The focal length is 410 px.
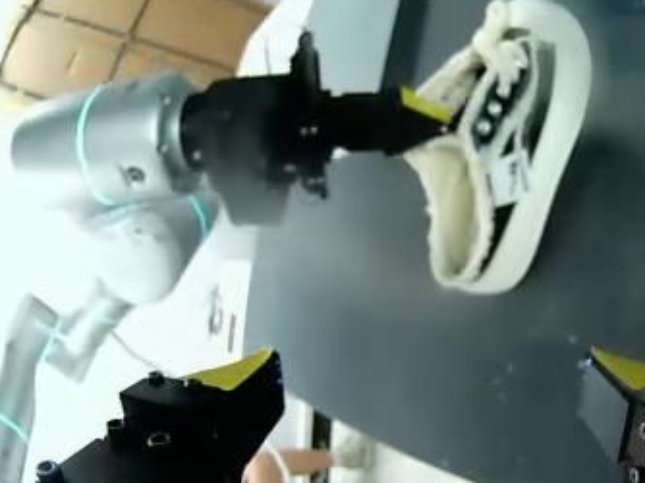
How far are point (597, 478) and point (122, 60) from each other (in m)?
1.76

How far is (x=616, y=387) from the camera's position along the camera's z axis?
0.243ft

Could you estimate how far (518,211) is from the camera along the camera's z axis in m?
0.26

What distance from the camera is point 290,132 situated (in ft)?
0.87

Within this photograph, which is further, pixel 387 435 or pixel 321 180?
pixel 387 435

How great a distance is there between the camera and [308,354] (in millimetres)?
584

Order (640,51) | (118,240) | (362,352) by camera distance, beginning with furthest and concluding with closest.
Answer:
(362,352) > (118,240) > (640,51)

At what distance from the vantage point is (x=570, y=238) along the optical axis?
0.847ft

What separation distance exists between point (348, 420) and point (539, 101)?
0.41 m

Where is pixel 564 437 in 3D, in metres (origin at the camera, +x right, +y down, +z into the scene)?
(0.161, 0.145, 0.229)

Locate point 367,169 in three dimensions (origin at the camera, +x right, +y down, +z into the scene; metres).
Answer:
(0.058, -0.095, 0.531)

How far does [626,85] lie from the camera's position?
0.23 meters

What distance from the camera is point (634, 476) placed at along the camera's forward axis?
0.06 metres

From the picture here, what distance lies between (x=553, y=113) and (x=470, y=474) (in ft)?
1.00

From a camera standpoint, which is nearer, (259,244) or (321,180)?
(321,180)

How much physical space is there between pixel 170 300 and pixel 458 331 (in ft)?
4.76

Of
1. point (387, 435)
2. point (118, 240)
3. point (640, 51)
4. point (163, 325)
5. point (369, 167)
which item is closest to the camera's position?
point (640, 51)

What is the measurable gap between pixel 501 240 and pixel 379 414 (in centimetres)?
25.1

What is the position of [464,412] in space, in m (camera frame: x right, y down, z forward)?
(0.114, 0.150, 0.317)

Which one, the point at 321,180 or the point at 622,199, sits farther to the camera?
the point at 321,180

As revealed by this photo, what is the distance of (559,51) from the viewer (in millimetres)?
247

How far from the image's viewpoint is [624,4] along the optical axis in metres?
0.23

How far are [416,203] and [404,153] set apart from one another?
0.424ft
